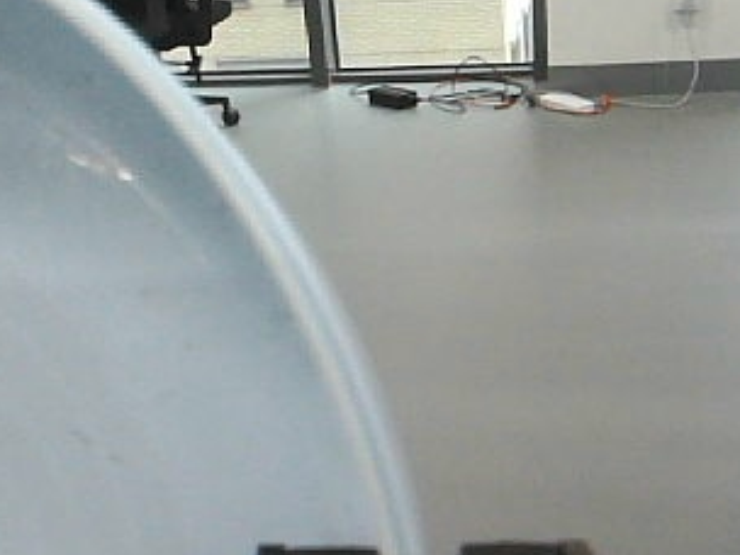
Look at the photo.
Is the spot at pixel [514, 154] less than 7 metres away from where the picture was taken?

Yes

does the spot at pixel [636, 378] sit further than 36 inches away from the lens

Yes

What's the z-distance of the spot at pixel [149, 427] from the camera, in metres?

About 0.152 metres

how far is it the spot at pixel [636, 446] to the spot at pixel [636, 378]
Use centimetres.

About 23.3 centimetres

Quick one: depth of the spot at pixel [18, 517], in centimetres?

About 16.2 centimetres

